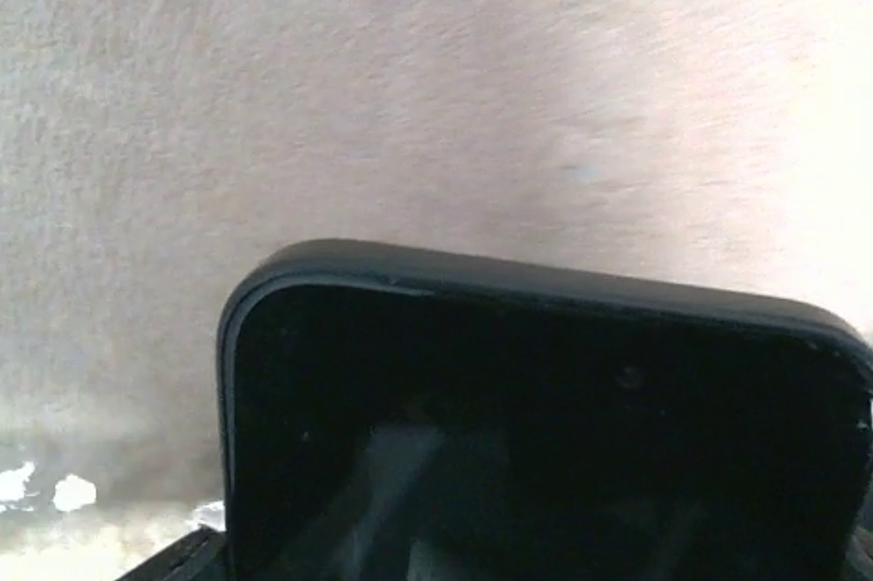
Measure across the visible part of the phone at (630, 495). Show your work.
Real size ≈ 7.1 cm
Opposite edges: (227, 495), (864, 495)
Size in the image = 864 − 227 = 637 px
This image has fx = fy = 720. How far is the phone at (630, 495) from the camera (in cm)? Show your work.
Depth = focal length × real size / size in the image = 720 × 7.1 / 637 = 8.0 cm
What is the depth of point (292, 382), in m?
0.08
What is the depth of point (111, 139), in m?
0.09
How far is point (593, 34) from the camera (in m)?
0.11
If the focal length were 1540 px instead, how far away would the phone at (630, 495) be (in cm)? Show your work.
Depth = focal length × real size / size in the image = 1540 × 7.1 / 637 = 17.2 cm
